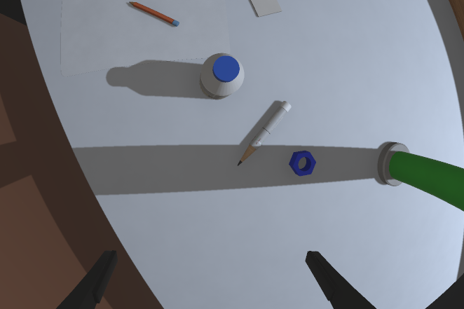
Input: In the tool frame, what's the up-or-down component of the offset to the bottle from the tool axis?
A. down 103 millimeters
B. up 103 millimeters
Output: B.
Input: Should the jaws be shifted right to match up with the bottle?
A. No
B. Yes
Output: B.
Input: The pencil seen at 155,13 - up or down from the gripper axis in the wrist image?
A. up
B. down
Output: A.
Input: Shift needed to aim at the tile, excluding any forward motion?
A. left 108 millimeters, up 239 millimeters
B. left 108 millimeters, down 239 millimeters
C. right 108 millimeters, up 239 millimeters
D. right 108 millimeters, down 239 millimeters
Output: C.
